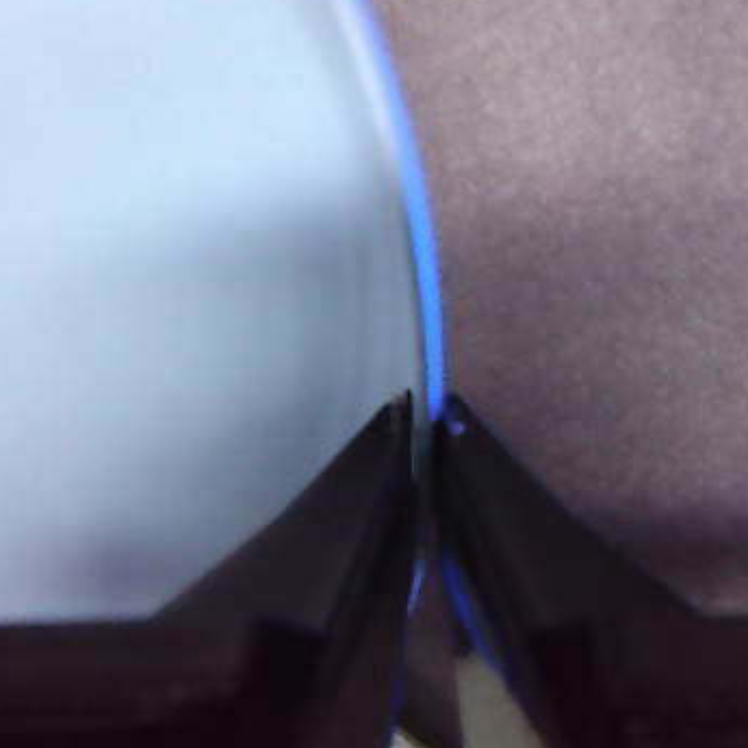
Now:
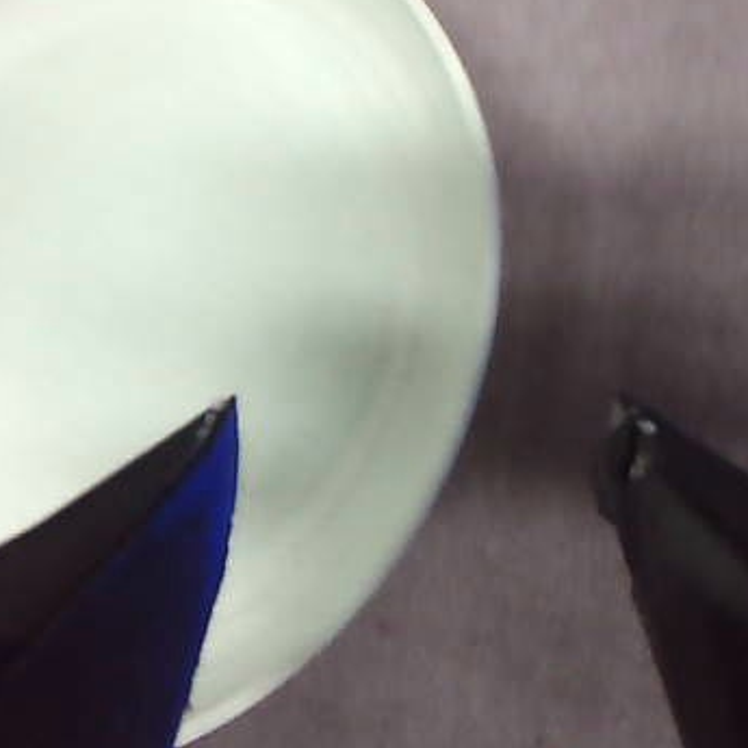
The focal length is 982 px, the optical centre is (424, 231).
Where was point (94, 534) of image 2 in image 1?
on the gripper
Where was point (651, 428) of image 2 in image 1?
on the gripper
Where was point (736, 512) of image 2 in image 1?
on the gripper
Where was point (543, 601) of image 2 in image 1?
out of view
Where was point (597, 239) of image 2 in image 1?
hidden
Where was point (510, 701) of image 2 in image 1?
out of view
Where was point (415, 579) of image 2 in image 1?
out of view
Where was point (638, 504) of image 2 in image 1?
on the gripper
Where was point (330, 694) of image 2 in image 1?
out of view
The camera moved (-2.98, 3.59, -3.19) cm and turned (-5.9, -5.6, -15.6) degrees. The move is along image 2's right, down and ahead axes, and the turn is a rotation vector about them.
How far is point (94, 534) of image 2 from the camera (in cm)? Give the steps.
Same point in image 1: it moves with the camera, so can't triangulate
Depth by eye ≈ 9.3 cm
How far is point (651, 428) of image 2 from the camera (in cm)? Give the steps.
Same point in image 1: it moves with the camera, so can't triangulate
Depth by eye ≈ 11.8 cm
